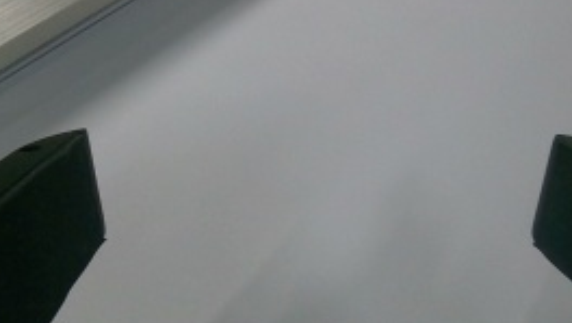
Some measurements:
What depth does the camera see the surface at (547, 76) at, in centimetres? 19.0 centimetres.
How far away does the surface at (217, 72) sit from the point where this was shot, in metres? 0.199 metres.
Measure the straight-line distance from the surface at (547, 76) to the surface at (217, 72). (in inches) 5.3 inches.
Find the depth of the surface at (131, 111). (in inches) 7.4 inches.
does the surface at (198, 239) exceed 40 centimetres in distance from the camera No.
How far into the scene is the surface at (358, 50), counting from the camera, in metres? 0.203 metres.
